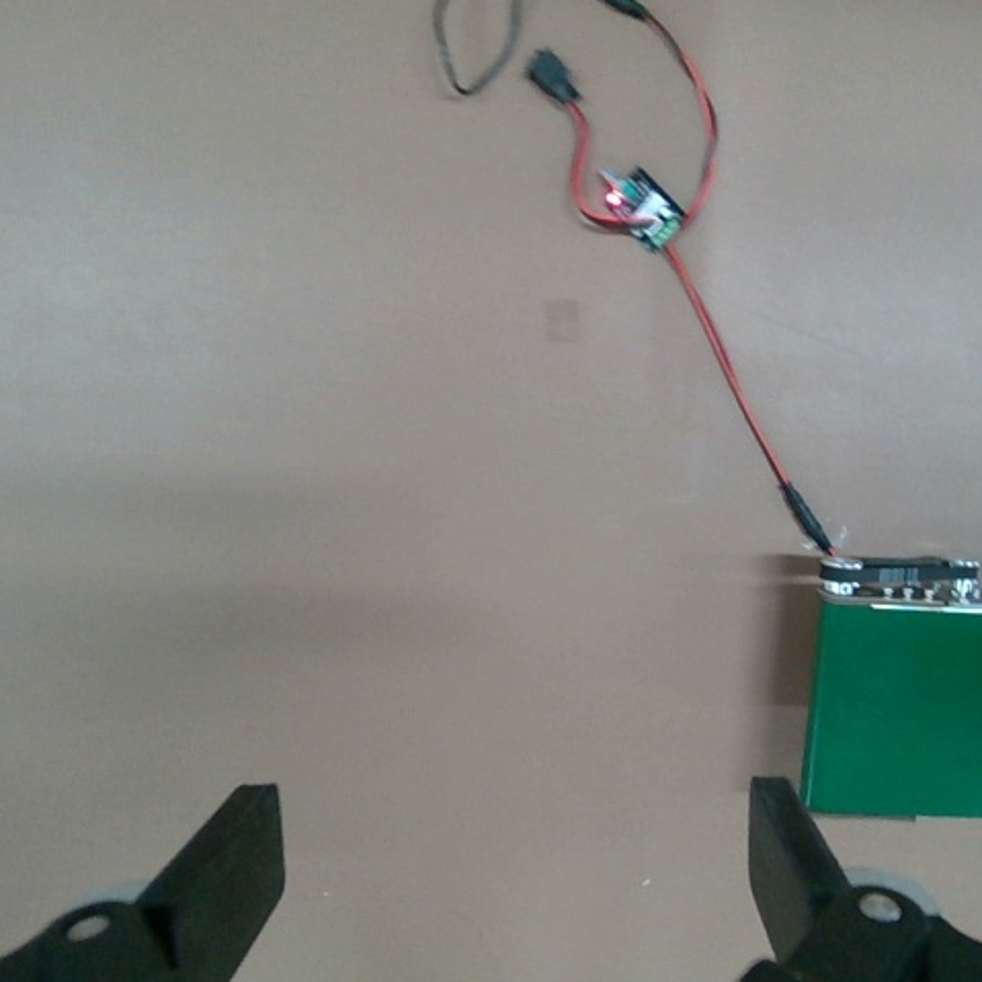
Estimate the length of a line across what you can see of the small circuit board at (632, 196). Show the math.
Real span ≈ 6.2 cm
Opposite edges: (609, 173), (673, 237)
Span in pixels = √((673 − 609)² + (237 − 173)²) = 91 px
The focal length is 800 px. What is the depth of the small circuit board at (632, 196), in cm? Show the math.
Distance from the camera = focal length × real span ÷ span in pixels = 800 × 6.2 ÷ 91 = 54.5 cm
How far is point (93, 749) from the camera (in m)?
0.594
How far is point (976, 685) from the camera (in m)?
0.538
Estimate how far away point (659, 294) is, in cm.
56.2
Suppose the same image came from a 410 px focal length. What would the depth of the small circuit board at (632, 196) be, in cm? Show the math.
Distance from the camera = focal length × real span ÷ span in pixels = 410 × 6.2 ÷ 91 = 27.9 cm
